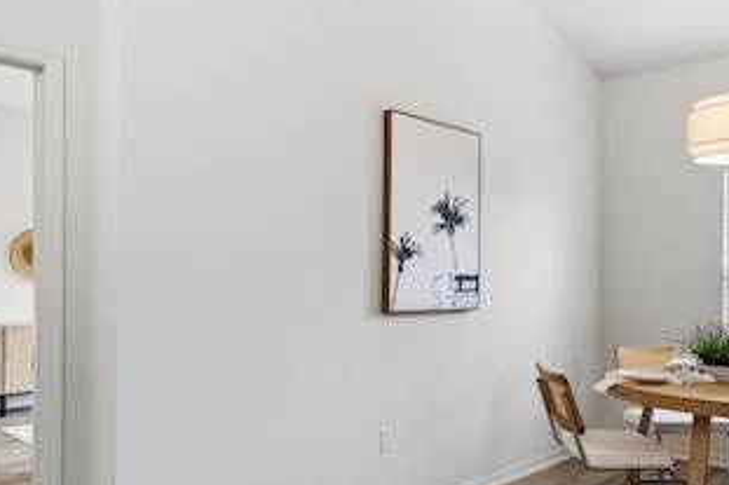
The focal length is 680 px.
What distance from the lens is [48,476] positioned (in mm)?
2564

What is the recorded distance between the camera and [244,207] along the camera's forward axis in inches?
111

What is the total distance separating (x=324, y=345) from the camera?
3118mm

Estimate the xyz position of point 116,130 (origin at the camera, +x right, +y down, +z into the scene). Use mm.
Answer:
(-869, -389, 2479)

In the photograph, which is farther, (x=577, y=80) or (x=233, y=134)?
(x=577, y=80)

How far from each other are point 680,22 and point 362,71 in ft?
7.34

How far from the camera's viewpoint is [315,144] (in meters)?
3.11

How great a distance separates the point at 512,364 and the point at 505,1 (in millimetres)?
2243

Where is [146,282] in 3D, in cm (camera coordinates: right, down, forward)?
(-78, 15, 251)

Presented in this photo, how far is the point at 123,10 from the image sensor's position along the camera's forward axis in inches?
99.0

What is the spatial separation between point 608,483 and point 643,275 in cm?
154

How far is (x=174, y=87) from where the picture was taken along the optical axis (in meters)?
2.63

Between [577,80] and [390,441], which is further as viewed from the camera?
[577,80]

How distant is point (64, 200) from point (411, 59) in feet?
6.10

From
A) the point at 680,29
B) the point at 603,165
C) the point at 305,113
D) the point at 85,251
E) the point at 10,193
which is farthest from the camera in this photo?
the point at 10,193

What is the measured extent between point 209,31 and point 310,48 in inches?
20.5

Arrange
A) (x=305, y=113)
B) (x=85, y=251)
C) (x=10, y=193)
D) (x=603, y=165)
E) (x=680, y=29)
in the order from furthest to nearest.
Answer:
(x=10, y=193) → (x=603, y=165) → (x=680, y=29) → (x=305, y=113) → (x=85, y=251)

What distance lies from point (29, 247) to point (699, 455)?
6120 millimetres

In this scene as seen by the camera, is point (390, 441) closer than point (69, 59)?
No

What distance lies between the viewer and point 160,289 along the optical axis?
2.55 m

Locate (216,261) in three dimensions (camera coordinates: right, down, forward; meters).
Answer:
(-0.58, 0.08, 2.72)

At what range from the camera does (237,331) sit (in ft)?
9.12

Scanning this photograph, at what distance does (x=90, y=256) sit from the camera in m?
2.58
